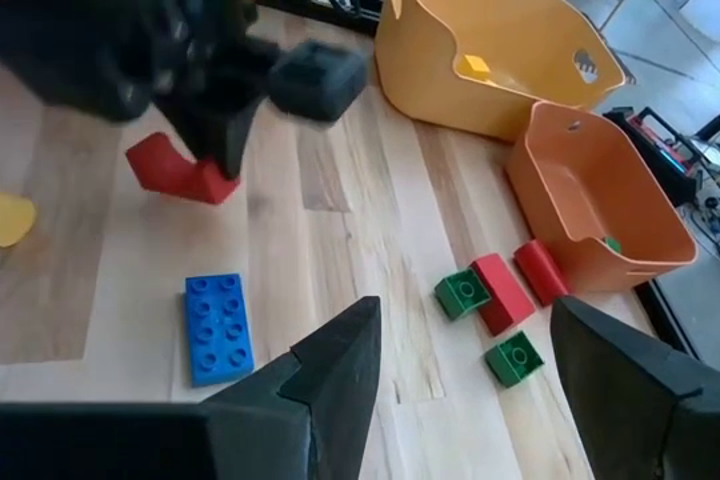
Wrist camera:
lateral and vertical end effector move to the green brick seen at (512, 358): right: 0.057 meters, down: 0.145 meters
the blue block L-R distance from jaws: left: 0.136 meters
the yellow cylinder fingertip range: 0.269 meters
the green brick seen at (512, 358) distance along gripper axis: 0.185 meters
fingertip advance needed to reach the blue block: 0.130 meters
